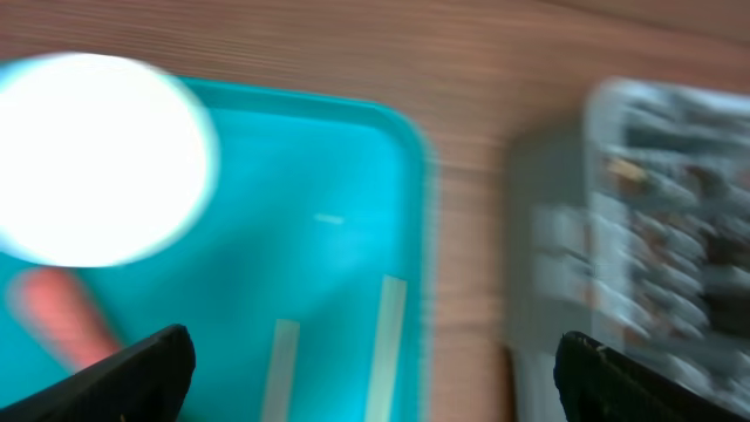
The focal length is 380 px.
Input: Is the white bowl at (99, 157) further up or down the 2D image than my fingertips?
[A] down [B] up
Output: [B] up
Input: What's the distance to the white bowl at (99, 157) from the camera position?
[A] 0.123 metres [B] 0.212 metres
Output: [B] 0.212 metres
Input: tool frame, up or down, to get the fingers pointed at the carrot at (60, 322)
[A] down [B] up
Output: [A] down
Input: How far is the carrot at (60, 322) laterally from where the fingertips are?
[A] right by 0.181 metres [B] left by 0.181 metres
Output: [B] left by 0.181 metres
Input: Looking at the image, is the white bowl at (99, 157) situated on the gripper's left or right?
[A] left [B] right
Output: [A] left
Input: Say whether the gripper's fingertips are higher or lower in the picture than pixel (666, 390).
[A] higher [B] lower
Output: [A] higher
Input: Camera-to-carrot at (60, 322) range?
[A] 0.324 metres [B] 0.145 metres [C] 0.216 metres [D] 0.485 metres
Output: [C] 0.216 metres
